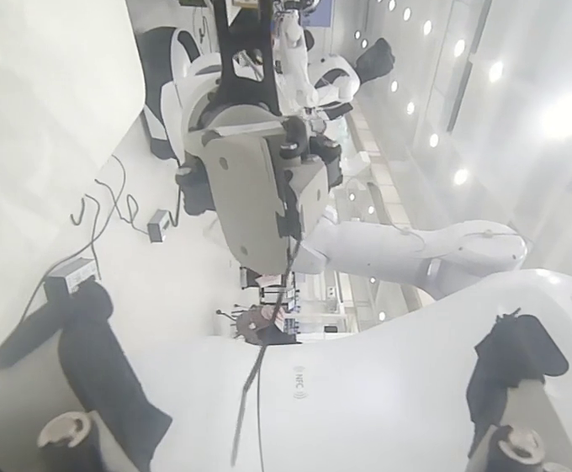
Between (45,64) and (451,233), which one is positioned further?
(451,233)

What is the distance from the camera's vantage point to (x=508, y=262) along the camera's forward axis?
513 mm

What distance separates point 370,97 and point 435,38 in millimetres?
1271

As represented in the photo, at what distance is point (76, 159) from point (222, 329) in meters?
3.630

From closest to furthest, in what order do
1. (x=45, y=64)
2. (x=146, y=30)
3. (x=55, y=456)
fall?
1. (x=55, y=456)
2. (x=45, y=64)
3. (x=146, y=30)

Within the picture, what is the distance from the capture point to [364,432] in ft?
0.993

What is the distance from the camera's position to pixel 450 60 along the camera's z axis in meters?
5.838

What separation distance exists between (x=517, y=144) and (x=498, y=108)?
59.9 cm

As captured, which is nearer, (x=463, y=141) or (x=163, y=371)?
(x=163, y=371)

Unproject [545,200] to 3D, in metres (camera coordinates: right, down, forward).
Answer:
(3.057, -0.351, 4.383)

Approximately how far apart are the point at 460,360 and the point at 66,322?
335 millimetres

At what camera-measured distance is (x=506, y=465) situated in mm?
64

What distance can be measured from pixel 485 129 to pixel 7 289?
19.300 ft

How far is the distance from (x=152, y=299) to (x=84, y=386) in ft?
8.035

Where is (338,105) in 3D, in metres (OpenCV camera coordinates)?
(0.334, -0.736, 2.470)

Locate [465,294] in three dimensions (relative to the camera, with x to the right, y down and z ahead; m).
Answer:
(0.203, 0.070, 0.404)

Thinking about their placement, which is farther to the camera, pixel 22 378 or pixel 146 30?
pixel 146 30

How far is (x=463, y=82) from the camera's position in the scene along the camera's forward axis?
222.24 inches

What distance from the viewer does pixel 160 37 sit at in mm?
2358

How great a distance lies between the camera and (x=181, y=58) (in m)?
2.385

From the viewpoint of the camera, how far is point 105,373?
93 millimetres

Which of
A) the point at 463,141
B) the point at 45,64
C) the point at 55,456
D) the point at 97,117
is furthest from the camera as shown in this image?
the point at 463,141

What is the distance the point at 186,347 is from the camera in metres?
0.403
